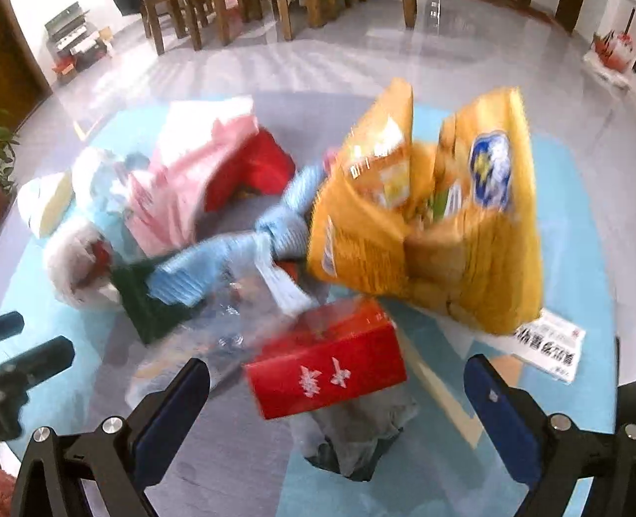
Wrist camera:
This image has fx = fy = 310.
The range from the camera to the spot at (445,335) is 19 cm.
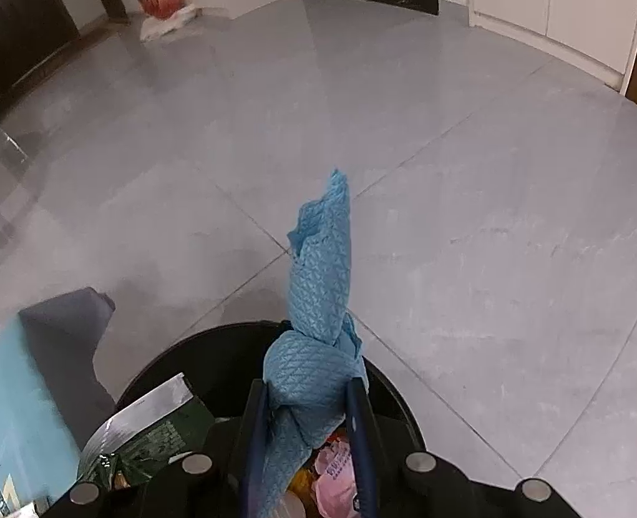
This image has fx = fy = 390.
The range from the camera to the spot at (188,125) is 115 cm.
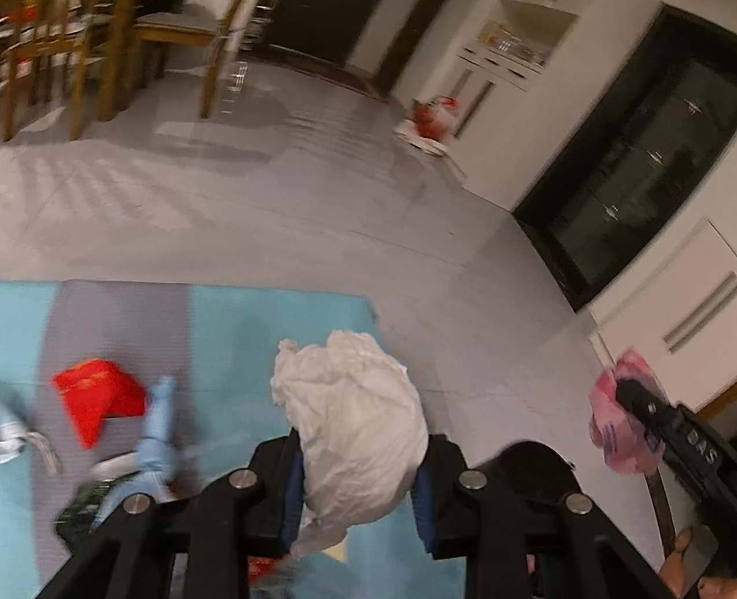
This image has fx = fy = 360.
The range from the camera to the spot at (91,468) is 21 cm.
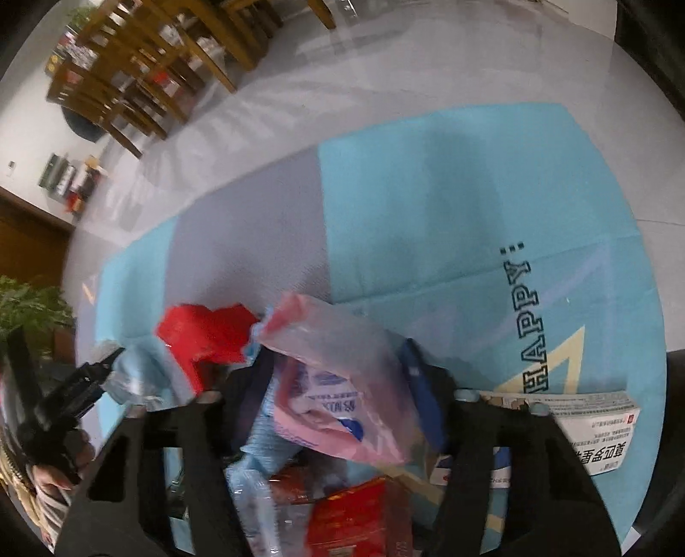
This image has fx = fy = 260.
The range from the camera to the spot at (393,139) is 18 cm.
